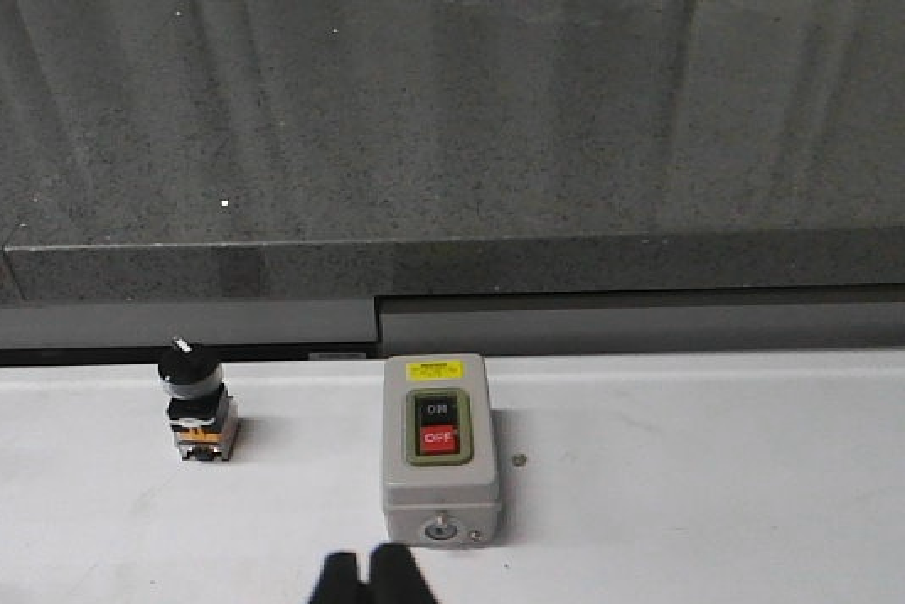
how long the grey switch box in real life

0.107 m.

Does a 0.03 m opening suffice to grasp the grey switch box across its width? Yes or no?

No.

